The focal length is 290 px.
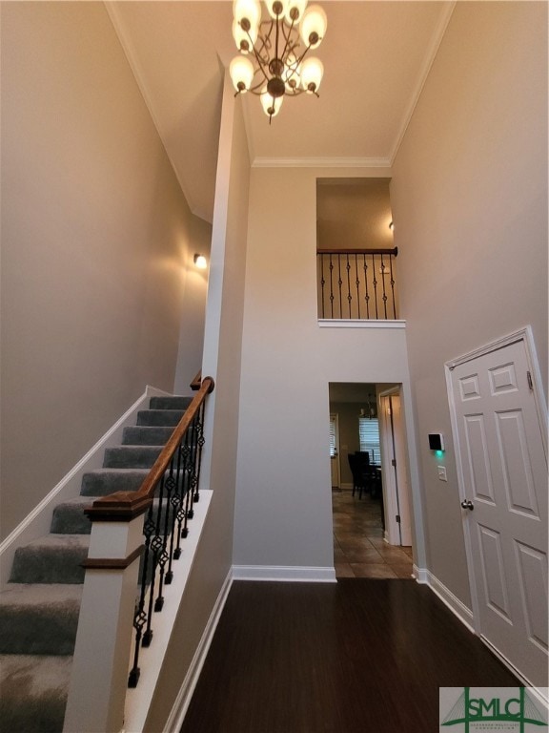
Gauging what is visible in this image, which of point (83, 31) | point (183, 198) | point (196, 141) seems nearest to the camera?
point (83, 31)

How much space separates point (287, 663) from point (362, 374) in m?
2.62

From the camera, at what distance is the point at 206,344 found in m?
2.36

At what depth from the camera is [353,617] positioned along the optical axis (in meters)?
2.36

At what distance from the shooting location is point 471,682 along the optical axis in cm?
171

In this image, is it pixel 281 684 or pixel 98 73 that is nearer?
pixel 281 684

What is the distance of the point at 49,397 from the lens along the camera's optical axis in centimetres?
193

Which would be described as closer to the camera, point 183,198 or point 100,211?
point 100,211

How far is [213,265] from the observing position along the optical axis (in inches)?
99.7

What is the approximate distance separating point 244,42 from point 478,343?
2.65 meters

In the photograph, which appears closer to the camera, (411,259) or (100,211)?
(100,211)

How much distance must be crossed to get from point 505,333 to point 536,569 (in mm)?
1428

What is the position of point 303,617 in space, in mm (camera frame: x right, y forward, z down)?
(239, 2346, 2066)

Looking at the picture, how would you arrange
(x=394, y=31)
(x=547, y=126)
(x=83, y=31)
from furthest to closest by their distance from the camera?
(x=394, y=31)
(x=83, y=31)
(x=547, y=126)

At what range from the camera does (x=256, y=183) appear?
13.2 feet

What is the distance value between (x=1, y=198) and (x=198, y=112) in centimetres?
280

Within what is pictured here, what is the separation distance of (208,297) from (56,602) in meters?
2.12

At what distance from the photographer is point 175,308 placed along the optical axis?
13.8ft

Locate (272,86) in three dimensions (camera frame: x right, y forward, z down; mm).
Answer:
(-16, 1906, -1870)

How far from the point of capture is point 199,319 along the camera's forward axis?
4570 millimetres

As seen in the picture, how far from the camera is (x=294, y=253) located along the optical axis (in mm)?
3795

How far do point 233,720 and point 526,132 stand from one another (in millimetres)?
3713

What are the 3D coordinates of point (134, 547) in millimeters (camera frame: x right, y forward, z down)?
(-500, 1021, 646)
